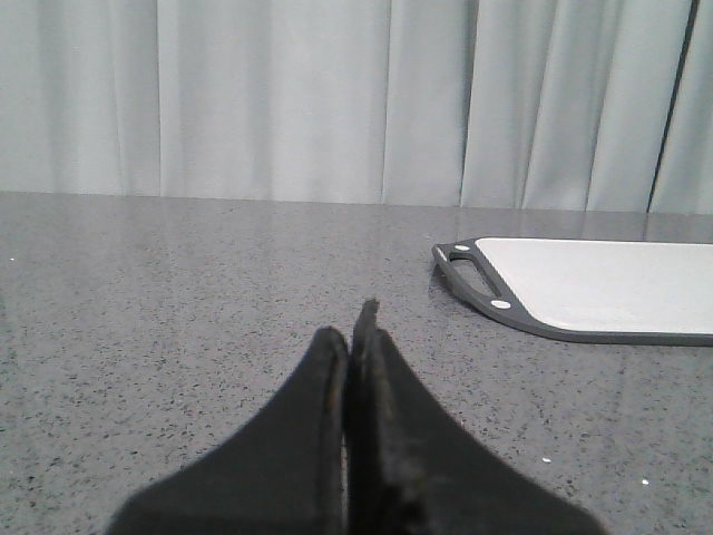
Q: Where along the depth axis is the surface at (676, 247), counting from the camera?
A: That's 60.5 centimetres.
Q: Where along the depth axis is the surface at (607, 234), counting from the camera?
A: That's 67.8 centimetres.
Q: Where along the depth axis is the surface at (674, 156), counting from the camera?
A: That's 78.6 centimetres.
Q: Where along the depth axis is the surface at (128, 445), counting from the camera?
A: That's 26.6 centimetres.
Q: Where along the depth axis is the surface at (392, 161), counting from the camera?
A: That's 77.1 centimetres.
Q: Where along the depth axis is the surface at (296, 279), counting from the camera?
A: That's 48.9 centimetres.
